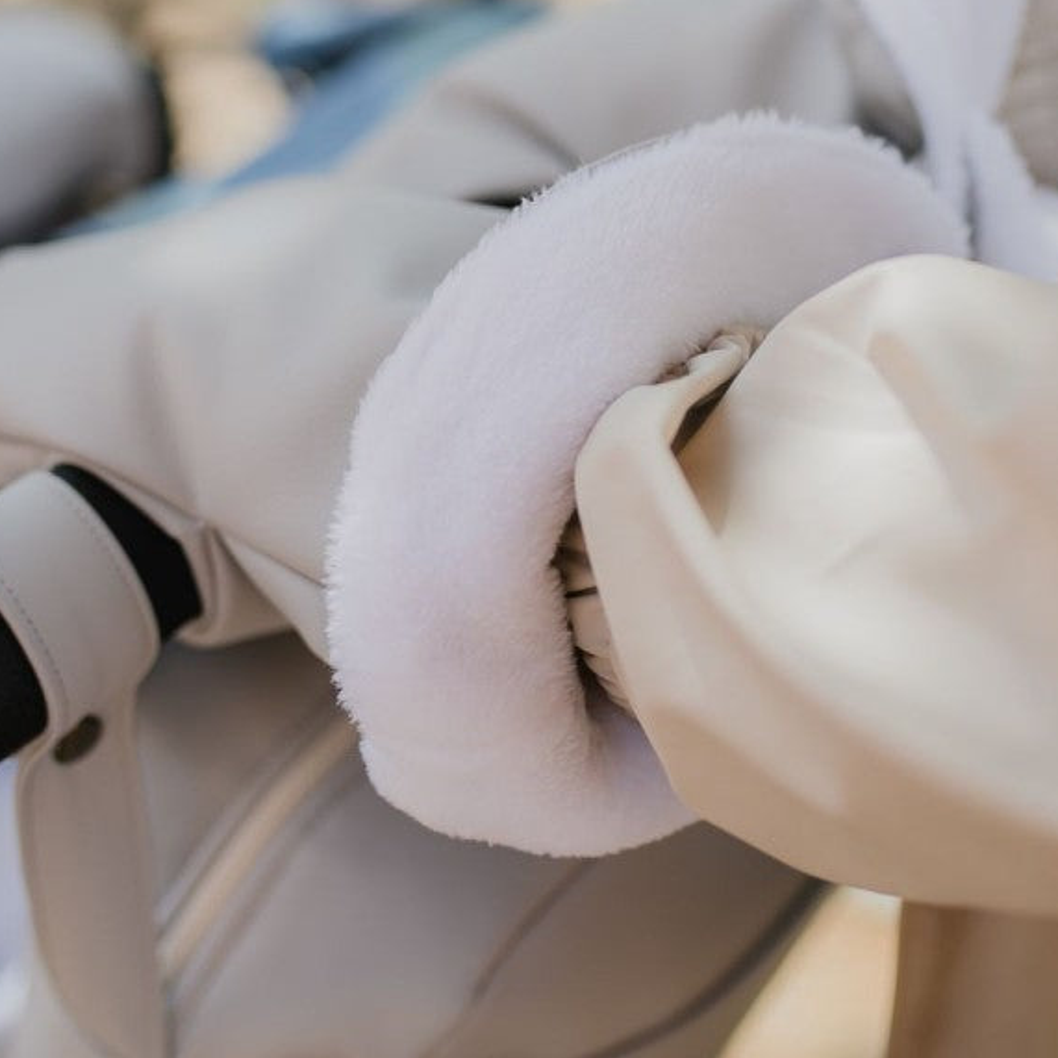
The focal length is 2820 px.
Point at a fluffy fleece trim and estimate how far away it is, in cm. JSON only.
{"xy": [517, 449], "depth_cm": 61.8}
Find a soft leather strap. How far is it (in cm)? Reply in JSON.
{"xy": [76, 745], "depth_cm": 69.3}
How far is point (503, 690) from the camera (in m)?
0.64
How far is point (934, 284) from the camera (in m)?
0.58
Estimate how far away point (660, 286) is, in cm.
63.5
